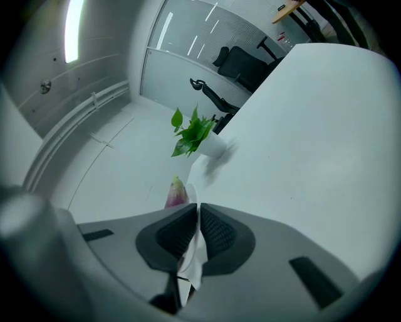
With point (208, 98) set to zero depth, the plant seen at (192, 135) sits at -139cm.
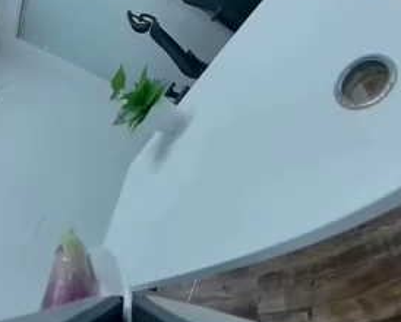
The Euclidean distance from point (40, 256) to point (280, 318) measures 148cm.
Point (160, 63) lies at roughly 220cm from the camera.
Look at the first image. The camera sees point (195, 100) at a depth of 179cm.
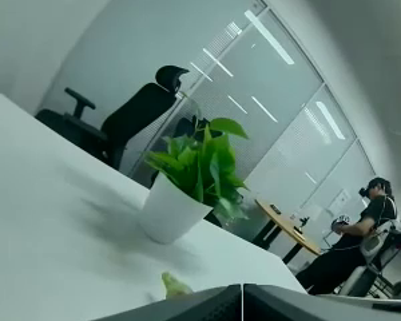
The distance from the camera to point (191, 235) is 40cm.
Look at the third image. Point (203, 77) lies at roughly 191cm from the camera.
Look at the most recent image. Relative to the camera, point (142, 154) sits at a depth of 200cm.
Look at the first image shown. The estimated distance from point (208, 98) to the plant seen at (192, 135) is 179cm.
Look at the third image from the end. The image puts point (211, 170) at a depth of 39cm.
